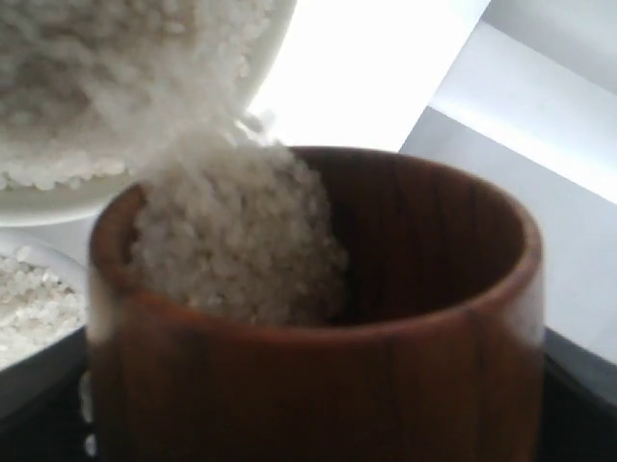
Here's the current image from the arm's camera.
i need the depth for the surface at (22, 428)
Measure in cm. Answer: 7 centimeters
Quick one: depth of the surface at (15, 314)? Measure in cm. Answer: 15 centimeters
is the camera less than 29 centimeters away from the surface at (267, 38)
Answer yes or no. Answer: yes
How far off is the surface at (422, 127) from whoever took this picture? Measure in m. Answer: 0.47 meters
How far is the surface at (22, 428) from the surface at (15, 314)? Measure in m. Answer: 0.10 meters
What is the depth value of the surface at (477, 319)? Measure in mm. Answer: 62 millimeters
